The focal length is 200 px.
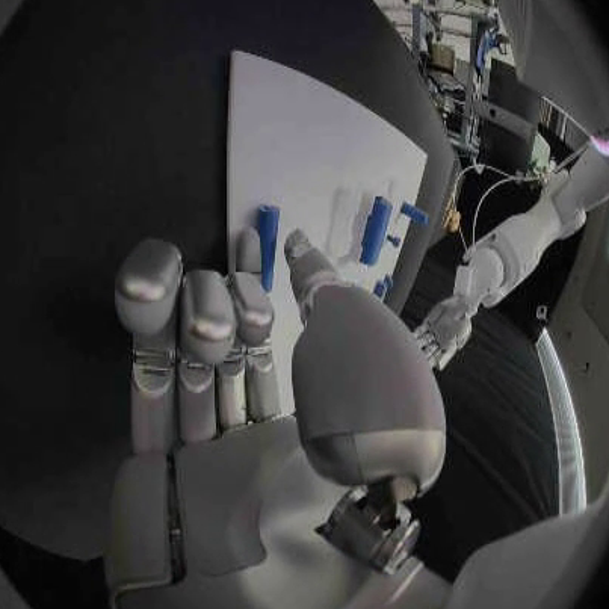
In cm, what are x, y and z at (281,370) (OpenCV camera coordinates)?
(-2.8, 6.8, 25.3)

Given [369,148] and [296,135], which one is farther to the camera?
[369,148]

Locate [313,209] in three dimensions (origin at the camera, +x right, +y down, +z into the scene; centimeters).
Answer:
(0.9, -6.5, 16.6)

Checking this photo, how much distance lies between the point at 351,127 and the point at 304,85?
63 mm

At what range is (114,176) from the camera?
0.061 m

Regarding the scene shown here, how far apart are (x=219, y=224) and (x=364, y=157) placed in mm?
157

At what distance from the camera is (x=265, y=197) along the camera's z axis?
12.7cm

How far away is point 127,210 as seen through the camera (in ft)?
0.240

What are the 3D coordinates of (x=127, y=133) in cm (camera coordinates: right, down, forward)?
(-7.9, -6.4, 5.7)

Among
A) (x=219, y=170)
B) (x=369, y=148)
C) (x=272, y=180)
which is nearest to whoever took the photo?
(x=219, y=170)

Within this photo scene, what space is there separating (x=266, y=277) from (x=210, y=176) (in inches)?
2.55

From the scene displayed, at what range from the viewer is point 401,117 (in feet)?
0.675

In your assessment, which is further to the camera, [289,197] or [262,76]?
[289,197]

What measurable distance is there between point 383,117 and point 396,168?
2.99 inches

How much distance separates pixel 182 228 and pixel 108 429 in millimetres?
158

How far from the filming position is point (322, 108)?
12.6cm

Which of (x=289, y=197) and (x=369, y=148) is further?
(x=369, y=148)

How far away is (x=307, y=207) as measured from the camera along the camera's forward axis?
0.160 meters

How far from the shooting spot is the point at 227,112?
0.087 m

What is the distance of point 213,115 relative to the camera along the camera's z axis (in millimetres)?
83

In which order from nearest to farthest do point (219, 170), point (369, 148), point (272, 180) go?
1. point (219, 170)
2. point (272, 180)
3. point (369, 148)

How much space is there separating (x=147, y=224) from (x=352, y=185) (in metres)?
0.181

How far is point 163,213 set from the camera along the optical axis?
0.088 meters
